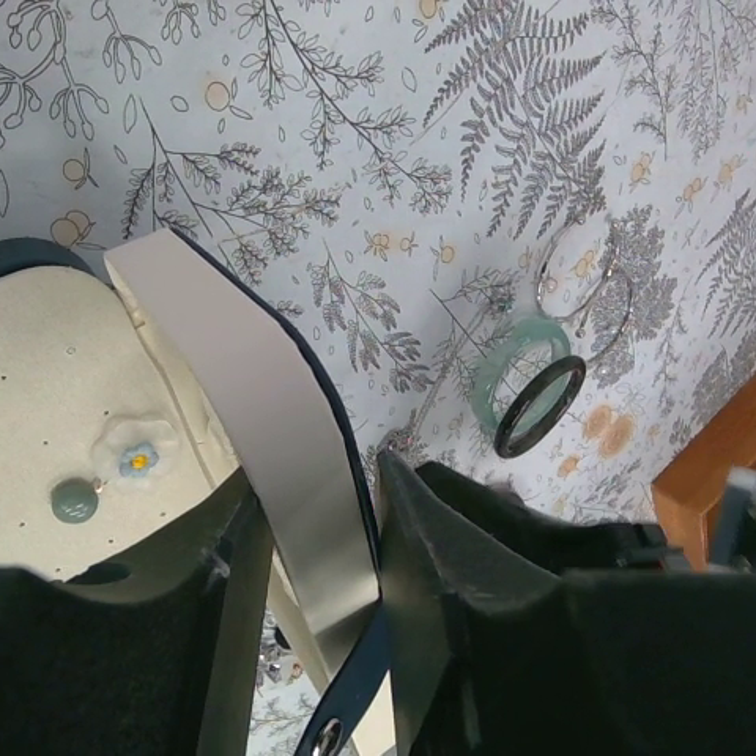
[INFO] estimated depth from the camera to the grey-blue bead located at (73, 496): 20 cm.
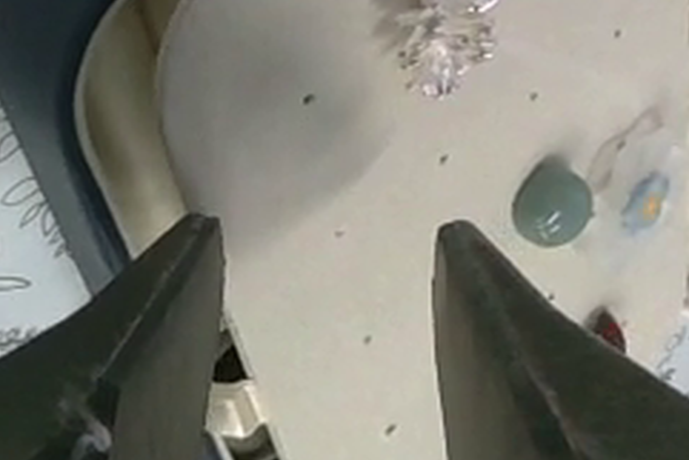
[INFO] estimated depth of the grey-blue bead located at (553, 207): 19 cm.
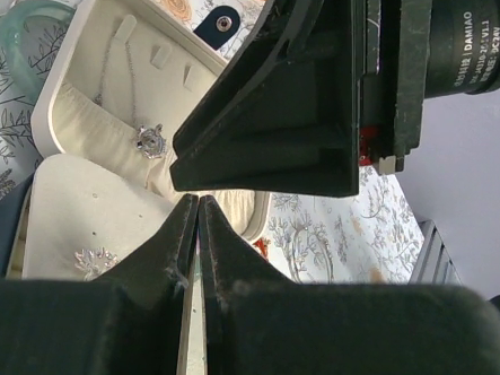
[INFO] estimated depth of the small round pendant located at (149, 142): 24 cm.
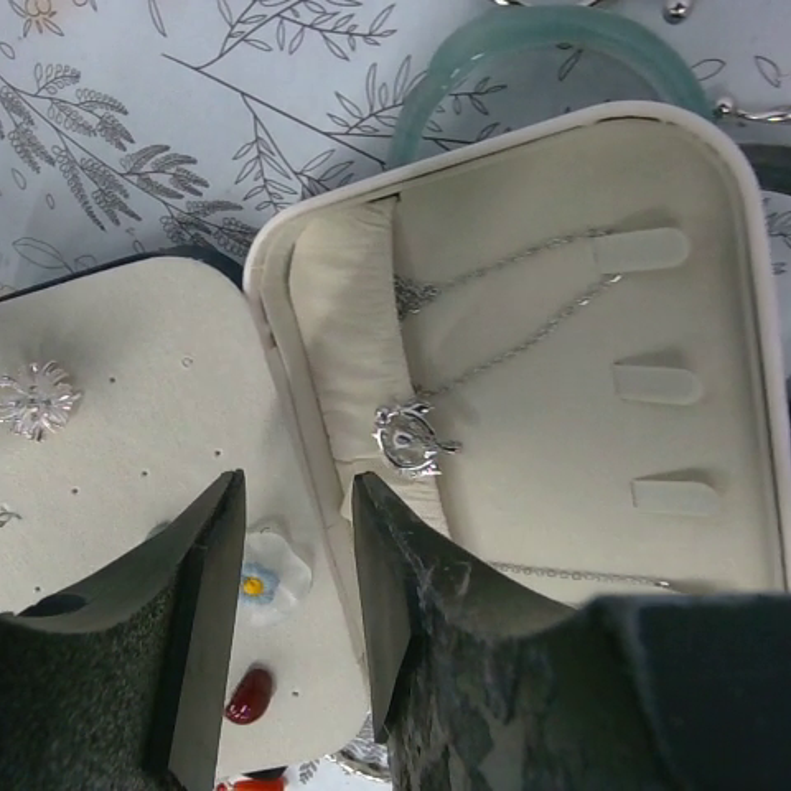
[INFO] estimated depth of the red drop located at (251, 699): 18 cm.
